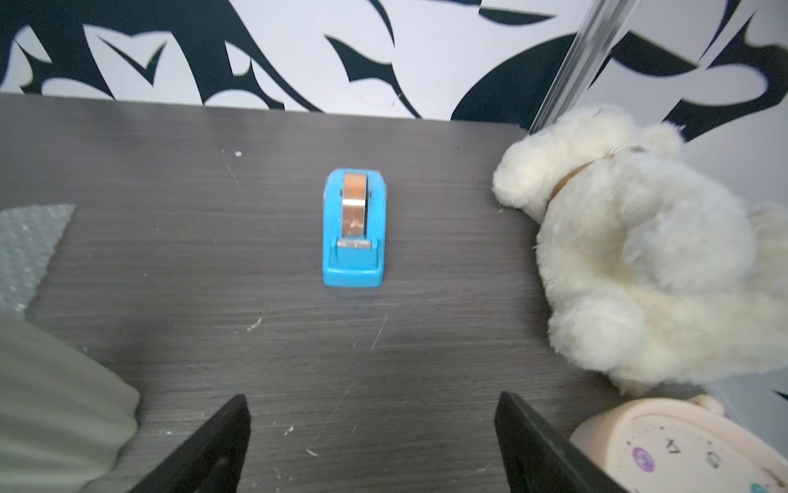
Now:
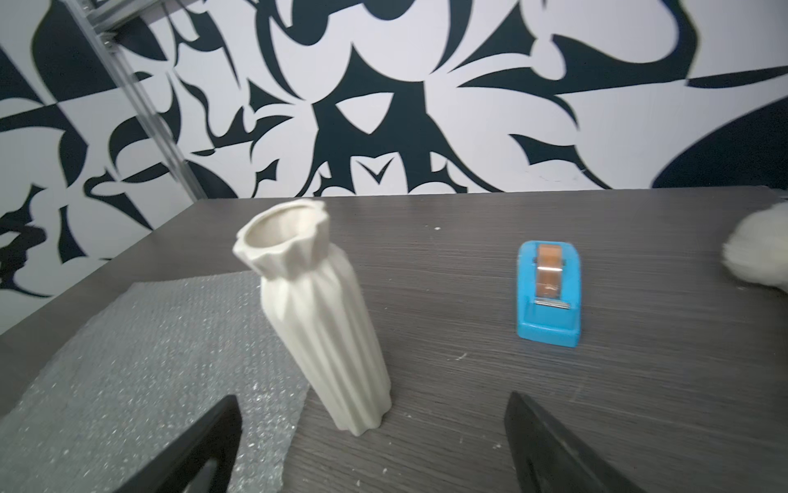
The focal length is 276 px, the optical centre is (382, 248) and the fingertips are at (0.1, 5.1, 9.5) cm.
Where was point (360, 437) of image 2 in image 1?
out of view
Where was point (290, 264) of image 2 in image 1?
out of view
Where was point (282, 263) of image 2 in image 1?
out of view
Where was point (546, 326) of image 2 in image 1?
[349, 270]
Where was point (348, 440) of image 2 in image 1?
out of view
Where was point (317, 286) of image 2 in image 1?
out of view
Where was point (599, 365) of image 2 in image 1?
[398, 302]
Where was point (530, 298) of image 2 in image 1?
[333, 240]
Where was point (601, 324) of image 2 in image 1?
[404, 257]
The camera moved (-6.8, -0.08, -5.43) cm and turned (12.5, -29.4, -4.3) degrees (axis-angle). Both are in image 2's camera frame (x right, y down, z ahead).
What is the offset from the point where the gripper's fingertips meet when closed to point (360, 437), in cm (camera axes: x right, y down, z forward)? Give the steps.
Match in image 1: out of view, so can't triangulate
Depth by eye ≈ 23.4 cm
Right of the camera ≈ -1.8 cm
Down from the camera ≈ 15.0 cm
From the fingertips = (right, down, depth) - fingertips = (-1.8, 15.0, 23.4) - (0.1, 5.1, 9.5) = (-1.9, 9.9, 13.9) cm
Between the fingers? no
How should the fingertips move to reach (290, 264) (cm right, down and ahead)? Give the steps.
Match in image 1: out of view, so can't triangulate
Depth by eye ≈ 14.6 cm
Right of the camera = (x - centre x) × depth / focal length = (290 - 382) × 14.6 / 276 = -4.9 cm
Down from the camera = (y - centre y) × depth / focal length = (264 - 248) × 14.6 / 276 = 0.8 cm
From the fingertips = (right, down, depth) - fingertips = (-4.9, 0.8, 14.6) - (0.1, 5.1, 9.5) = (-5.0, -4.3, 5.1) cm
Between the fingers? no
